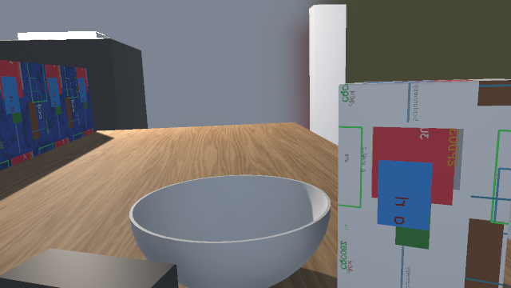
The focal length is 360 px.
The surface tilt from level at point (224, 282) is 57 deg.
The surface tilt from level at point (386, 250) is 90 deg.
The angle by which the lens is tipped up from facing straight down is 80 deg.
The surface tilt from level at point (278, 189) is 79 deg.
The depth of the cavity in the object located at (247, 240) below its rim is 7 cm.
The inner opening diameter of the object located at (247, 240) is 17 cm.
